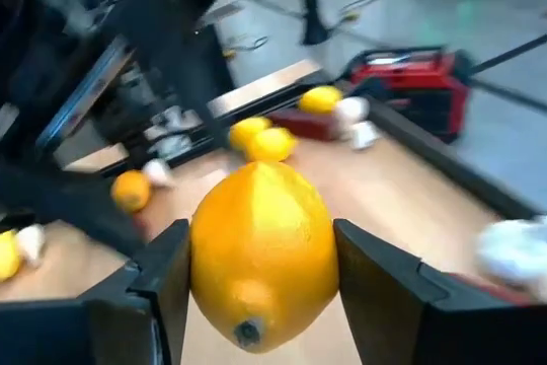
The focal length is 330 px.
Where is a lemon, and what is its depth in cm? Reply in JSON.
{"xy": [260, 254], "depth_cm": 9.2}
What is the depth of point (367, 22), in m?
2.84
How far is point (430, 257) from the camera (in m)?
0.33
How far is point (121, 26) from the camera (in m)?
0.14
